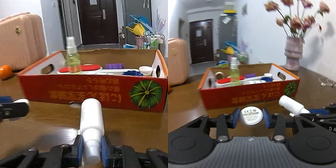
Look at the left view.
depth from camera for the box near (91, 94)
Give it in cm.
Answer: About 29.4 centimeters.
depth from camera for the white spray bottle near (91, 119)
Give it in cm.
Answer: About 16.8 centimeters.
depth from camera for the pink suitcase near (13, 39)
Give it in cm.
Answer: About 52.1 centimeters.
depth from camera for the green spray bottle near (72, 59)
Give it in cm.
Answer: About 36.2 centimeters.
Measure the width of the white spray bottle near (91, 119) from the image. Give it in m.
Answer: Approximately 0.027 meters.
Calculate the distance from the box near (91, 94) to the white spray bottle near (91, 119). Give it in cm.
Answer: Around 13.0 centimeters.
